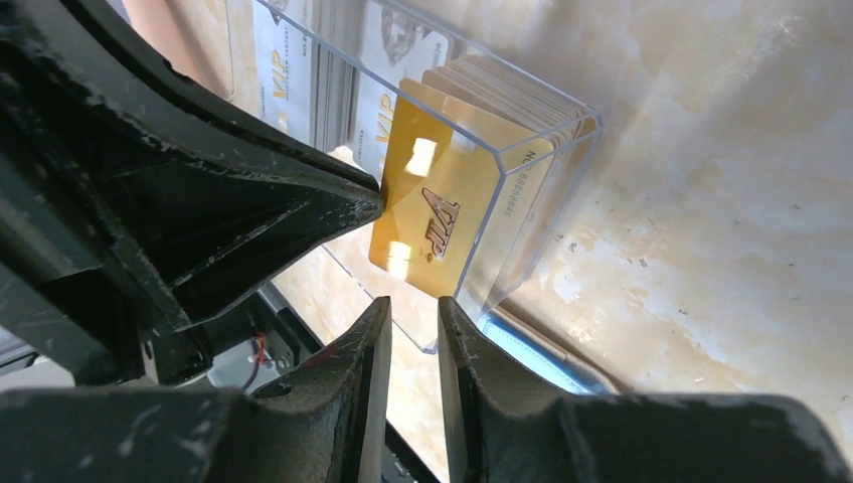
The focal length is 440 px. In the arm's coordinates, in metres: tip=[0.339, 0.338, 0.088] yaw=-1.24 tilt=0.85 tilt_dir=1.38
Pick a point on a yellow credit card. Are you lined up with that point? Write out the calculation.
Yellow credit card: pixel (440, 175)
Spot straight below the gripper: (470, 272)
Error right in the picture ≈ -0.010 m
Error up in the picture ≈ 0.038 m
Picture right, in the arm's axes = (cos(yaw), sin(yaw)) = (cos(-1.24), sin(-1.24)) = (0.325, -0.946)
Picture up, in the arm's axes = (-sin(yaw), cos(yaw)) = (0.946, 0.325)
Move = error right · picture right + error up · picture up = -0.010 · (0.325, -0.946) + 0.038 · (0.946, 0.325) = (0.033, 0.022) m
Goal = tip + move = (0.339, 0.338) + (0.033, 0.022) = (0.372, 0.360) m
Length of the move = √(0.033² + 0.022²) = 0.040 m
Lined up (within 0.02 m)? 0.040 ≥ 0.02, so no
